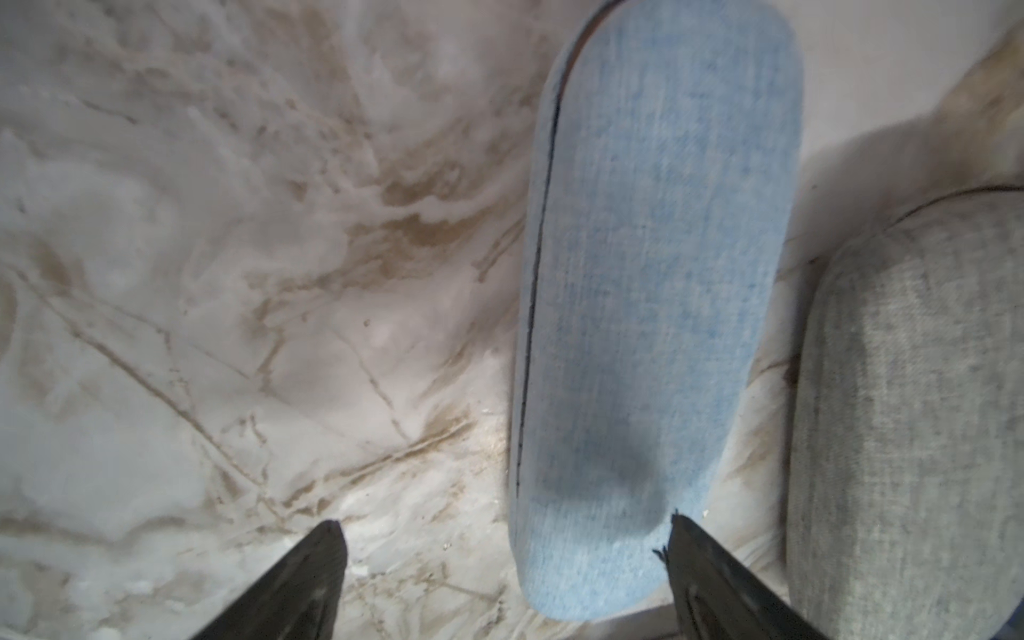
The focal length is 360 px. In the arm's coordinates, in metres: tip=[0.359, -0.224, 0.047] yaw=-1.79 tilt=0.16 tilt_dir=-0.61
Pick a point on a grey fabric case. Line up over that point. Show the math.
Grey fabric case: at (908, 415)
Spot straight below the gripper: (499, 455)
Gap right in the image ~ 0.096 m
Gap up in the image ~ 0.034 m
Image right, in the arm's axes = (cos(yaw), sin(yaw)) = (cos(-1.79), sin(-1.79)) = (-0.217, -0.976)
Image up, in the arm's axes = (-sin(yaw), cos(yaw)) = (0.976, -0.217)
Move = gap right * image right + gap up * image up = 0.096 * (-0.217, -0.976) + 0.034 * (0.976, -0.217) = (0.012, -0.101) m
Target = tip + move = (0.359, -0.224) + (0.012, -0.101) = (0.371, -0.325) m
Distance to move = sqrt(0.012**2 + (-0.101)**2) = 0.102 m
Lined up before moving (within 0.02 m)? 0.102 >= 0.02, so no
